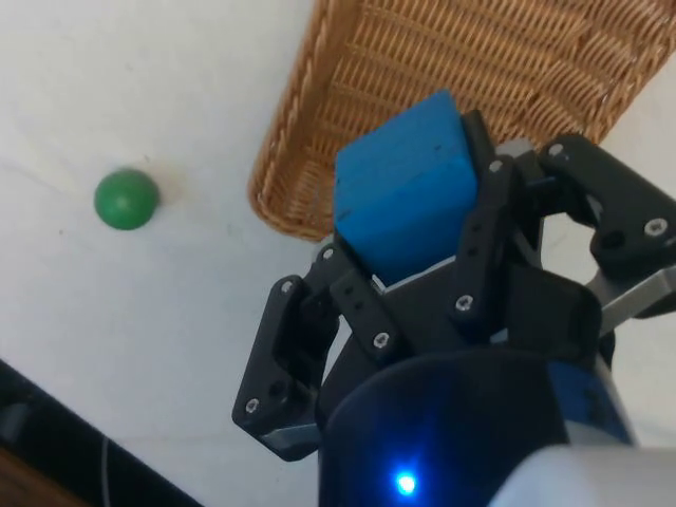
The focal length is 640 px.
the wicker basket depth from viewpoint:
41.3 centimetres
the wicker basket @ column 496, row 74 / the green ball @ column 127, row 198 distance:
26.8 centimetres
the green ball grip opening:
4.7 centimetres
